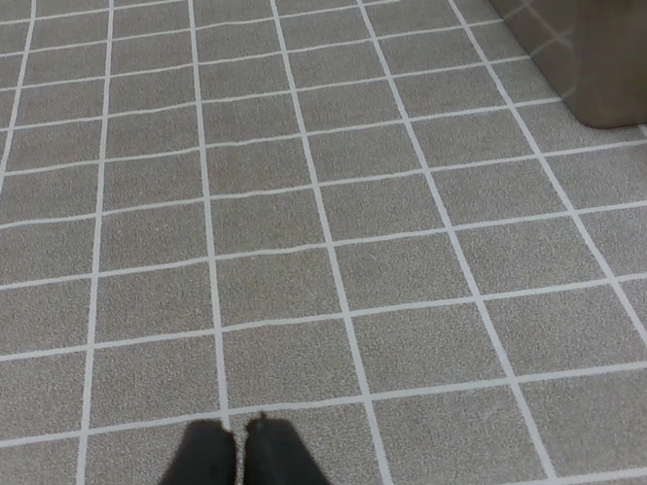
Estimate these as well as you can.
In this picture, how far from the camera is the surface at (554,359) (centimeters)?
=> 30.7 cm.
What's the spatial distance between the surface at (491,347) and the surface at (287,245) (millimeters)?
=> 89 mm.
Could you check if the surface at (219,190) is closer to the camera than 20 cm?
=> No.
